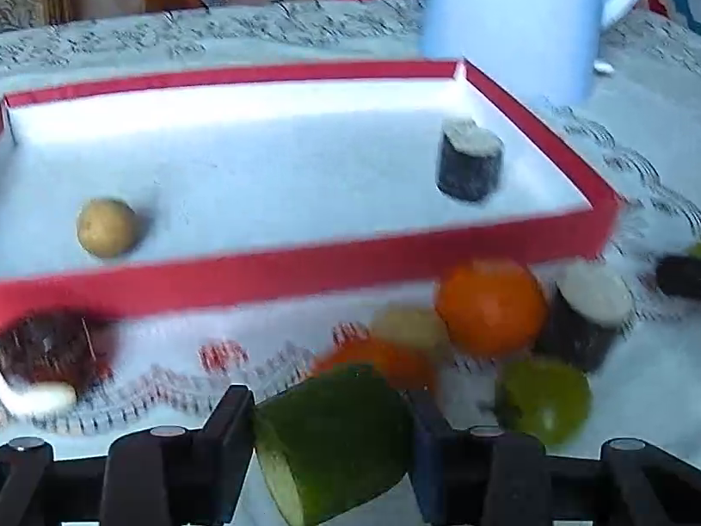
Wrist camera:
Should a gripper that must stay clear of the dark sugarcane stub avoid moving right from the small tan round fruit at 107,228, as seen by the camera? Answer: Yes
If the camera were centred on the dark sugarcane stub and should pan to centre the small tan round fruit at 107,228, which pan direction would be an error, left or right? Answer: Right
